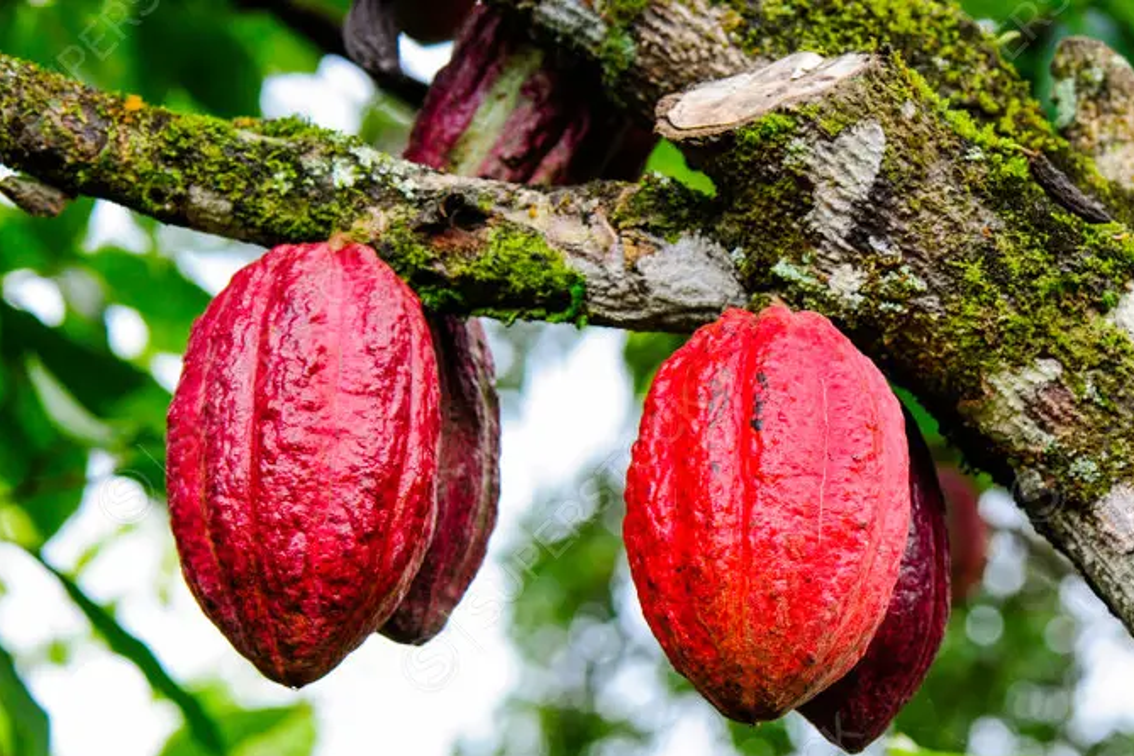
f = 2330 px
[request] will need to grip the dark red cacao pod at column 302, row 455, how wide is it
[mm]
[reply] approx. 96 millimetres
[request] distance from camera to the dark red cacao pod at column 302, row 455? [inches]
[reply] approx. 32.4 inches
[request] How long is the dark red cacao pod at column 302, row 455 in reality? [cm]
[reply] approx. 15.7 centimetres
